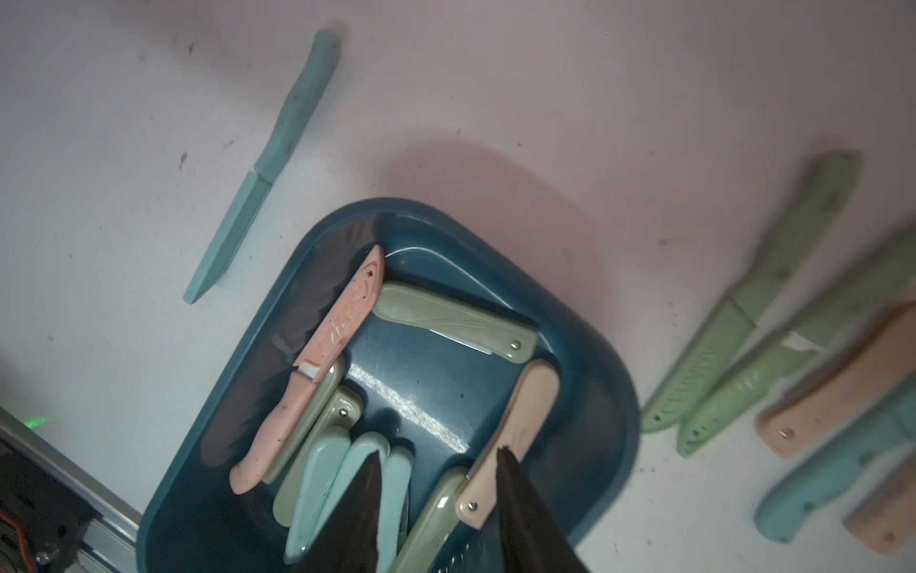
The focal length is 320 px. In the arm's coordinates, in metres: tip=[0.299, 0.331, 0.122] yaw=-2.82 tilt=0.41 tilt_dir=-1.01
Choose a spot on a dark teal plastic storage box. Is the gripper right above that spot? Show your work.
Dark teal plastic storage box: pixel (426, 382)
Going straight down, the gripper lands at: (464, 361)
Error right in the image ≈ -0.025 m
Error up in the image ≈ -0.014 m
Image right, in the arm's axes = (cos(yaw), sin(yaw)) = (cos(-2.82), sin(-2.82)) = (-0.949, -0.316)
Image up, in the arm's axes = (-sin(yaw), cos(yaw)) = (0.316, -0.949)
Move = error right · image right + error up · image up = -0.025 · (-0.949, -0.316) + (-0.014) · (0.316, -0.949) = (0.019, 0.021) m
New position = tip + move = (0.299, 0.331) + (0.019, 0.021) = (0.318, 0.352) m
Distance to move = √(0.019² + 0.021²) = 0.028 m
Lined up (within 0.02 m)? 0.028 ≥ 0.02, so no
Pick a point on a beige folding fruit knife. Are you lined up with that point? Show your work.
Beige folding fruit knife: pixel (525, 412)
Going straight down, the gripper lands at: (464, 361)
Error right in the image ≈ 0.036 m
Error up in the image ≈ -0.022 m
Image right, in the arm's axes = (cos(yaw), sin(yaw)) = (cos(-2.82), sin(-2.82)) = (-0.949, -0.316)
Image up, in the arm's axes = (-sin(yaw), cos(yaw)) = (0.316, -0.949)
Move = error right · image right + error up · image up = 0.036 · (-0.949, -0.316) + (-0.022) · (0.316, -0.949) = (-0.041, 0.010) m
New position = tip + move = (0.299, 0.331) + (-0.041, 0.010) = (0.258, 0.341) m
Distance to move = √((-0.041)² + 0.010²) = 0.042 m
Lined up (within 0.02 m)? 0.042 ≥ 0.02, so no
